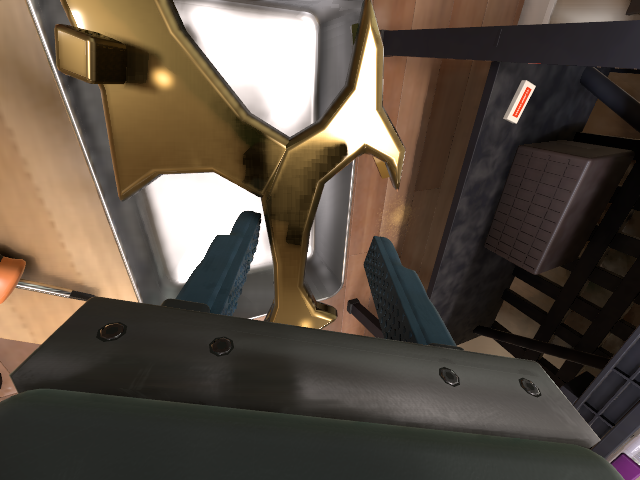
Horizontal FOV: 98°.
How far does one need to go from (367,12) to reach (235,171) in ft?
0.254

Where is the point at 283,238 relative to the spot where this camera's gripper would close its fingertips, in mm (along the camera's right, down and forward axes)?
(-16, -1, -14)

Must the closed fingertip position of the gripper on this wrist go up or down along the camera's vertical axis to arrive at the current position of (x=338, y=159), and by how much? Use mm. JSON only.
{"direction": "up", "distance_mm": 35}

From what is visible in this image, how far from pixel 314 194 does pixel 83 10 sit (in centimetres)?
10.2

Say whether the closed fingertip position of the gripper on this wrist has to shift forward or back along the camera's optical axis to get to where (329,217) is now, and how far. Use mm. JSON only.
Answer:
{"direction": "forward", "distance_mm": 72}

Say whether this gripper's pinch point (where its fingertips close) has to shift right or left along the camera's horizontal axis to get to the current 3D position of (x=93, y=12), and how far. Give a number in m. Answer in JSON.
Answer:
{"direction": "left", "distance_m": 0.075}

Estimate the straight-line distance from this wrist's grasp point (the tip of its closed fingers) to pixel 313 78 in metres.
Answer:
0.124

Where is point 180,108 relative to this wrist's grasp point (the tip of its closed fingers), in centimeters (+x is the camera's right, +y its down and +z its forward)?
(-5.3, -5.2, -4.3)

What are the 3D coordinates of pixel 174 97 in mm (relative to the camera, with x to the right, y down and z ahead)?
(-57, -55, 107)

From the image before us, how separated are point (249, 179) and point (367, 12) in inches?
3.00

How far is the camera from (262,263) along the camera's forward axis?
25.3 centimetres

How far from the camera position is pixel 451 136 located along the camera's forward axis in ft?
3.522

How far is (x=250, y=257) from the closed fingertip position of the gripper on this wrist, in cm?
3.8

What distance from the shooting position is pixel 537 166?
2.156 feet

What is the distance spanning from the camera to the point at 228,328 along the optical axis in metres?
0.060

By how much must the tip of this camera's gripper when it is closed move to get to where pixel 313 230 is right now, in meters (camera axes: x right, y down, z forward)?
(-0.003, -0.009, 0.104)

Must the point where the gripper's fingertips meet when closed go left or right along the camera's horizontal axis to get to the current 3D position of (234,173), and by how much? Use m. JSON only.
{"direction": "left", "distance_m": 0.035}

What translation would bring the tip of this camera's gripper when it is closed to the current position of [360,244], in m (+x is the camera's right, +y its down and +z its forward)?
(0.170, 0.019, 0.992)

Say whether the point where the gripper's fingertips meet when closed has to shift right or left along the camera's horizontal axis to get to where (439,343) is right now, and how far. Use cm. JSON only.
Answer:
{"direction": "right", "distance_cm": 4.1}

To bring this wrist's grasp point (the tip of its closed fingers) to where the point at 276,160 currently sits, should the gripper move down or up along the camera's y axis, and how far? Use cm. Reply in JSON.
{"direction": "up", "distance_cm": 3.4}
